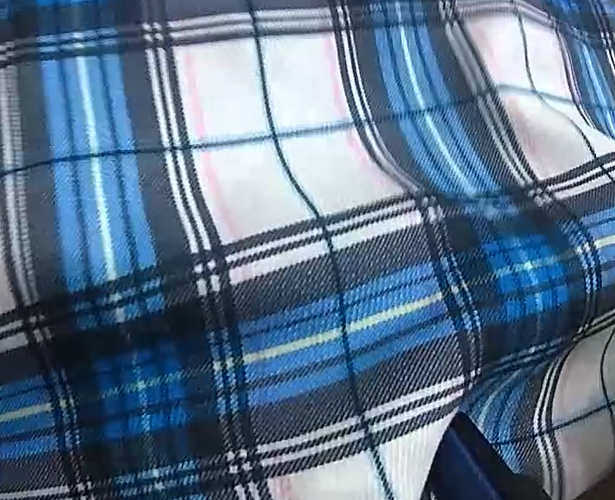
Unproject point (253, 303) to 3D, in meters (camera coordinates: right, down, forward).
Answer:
(-0.010, 0.010, 0.102)

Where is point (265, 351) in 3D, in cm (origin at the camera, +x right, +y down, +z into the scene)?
(-0.8, 2.0, 10.2)

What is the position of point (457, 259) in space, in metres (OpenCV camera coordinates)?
(0.034, 0.002, 0.116)

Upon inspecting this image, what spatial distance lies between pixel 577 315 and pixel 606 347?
0.073 feet

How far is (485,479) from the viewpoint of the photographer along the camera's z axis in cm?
8.9

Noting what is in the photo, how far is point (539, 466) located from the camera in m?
0.121

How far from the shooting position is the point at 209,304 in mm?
100

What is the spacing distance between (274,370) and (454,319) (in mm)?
40

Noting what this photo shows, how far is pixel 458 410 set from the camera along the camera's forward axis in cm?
11.2

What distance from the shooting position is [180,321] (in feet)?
0.324

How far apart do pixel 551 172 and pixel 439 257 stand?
5.4 cm

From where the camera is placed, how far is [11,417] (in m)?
0.092

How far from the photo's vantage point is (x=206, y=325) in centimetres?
10.0

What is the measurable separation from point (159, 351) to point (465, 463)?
64 millimetres

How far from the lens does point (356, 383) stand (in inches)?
4.14

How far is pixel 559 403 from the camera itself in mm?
127
